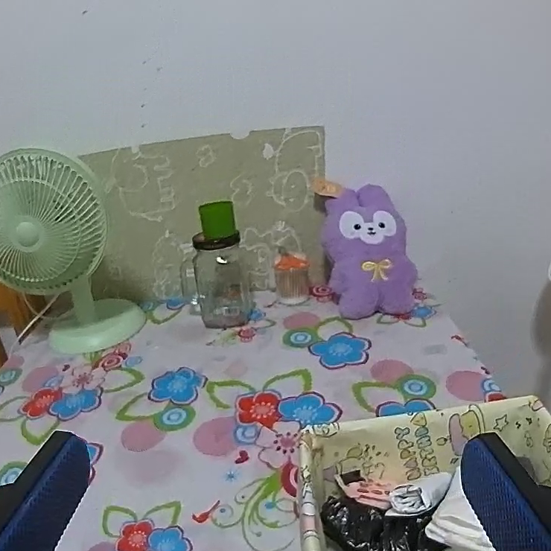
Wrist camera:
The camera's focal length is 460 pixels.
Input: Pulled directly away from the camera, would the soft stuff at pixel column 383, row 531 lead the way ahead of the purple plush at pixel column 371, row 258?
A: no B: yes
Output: A
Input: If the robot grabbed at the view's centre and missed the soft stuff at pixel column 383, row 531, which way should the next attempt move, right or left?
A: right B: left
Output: A
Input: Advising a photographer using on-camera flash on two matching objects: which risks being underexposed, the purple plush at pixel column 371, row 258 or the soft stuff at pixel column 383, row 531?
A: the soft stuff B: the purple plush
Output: B
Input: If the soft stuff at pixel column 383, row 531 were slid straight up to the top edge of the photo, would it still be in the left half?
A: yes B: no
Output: B
